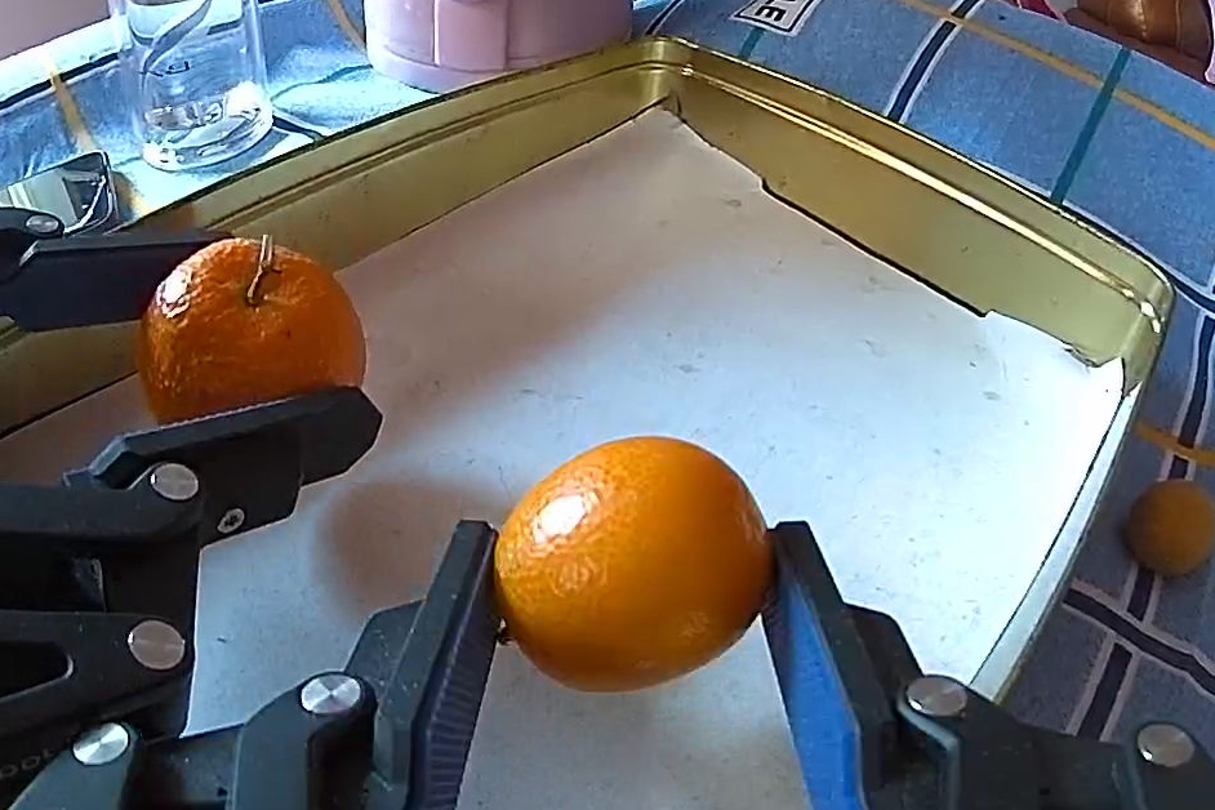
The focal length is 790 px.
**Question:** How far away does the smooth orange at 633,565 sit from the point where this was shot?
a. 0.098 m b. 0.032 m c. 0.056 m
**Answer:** a

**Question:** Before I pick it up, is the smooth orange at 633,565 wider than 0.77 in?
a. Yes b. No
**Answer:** a

